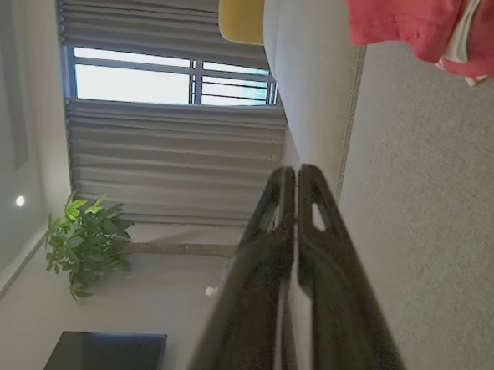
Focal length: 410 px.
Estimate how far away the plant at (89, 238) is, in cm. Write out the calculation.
True span ≈ 67.2 cm
Edge pixels: (47, 265), (121, 219)
Apparent span = √((121 - 47)² + (265 - 219)²) = 87 px
Depth = focal length × true span / apparent span = 410 × 67.2 / 87 = 316.7 cm
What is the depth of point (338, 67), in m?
0.61
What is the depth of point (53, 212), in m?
4.04
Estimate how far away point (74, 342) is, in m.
2.74
